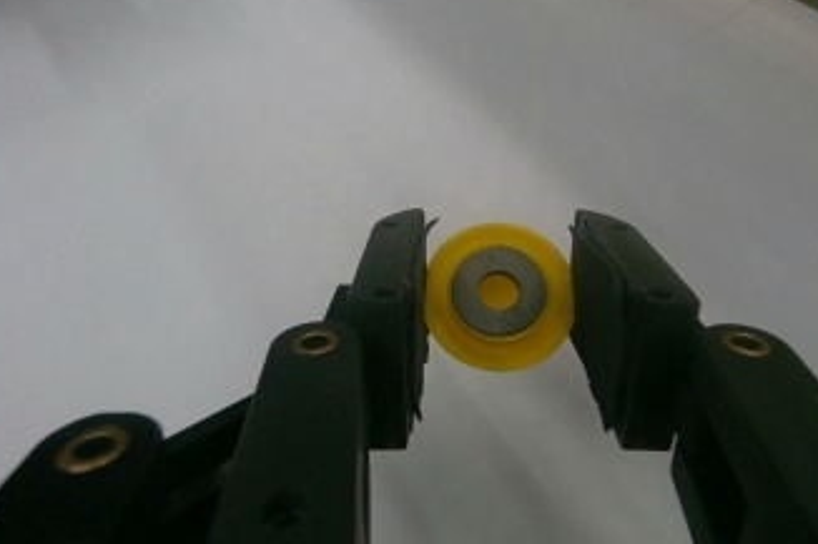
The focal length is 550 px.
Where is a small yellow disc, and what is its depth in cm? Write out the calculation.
Pixel: (498, 304)
Endpoints: (499, 224), (499, 369)
Size in pixels = 369 − 224 = 145 px
Real size ≈ 2.6 cm
Depth = focal length × real size / size in pixels = 550 × 2.6 / 145 = 9.9 cm
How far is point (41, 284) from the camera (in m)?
0.162
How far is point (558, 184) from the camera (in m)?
0.178
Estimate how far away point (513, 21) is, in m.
0.226
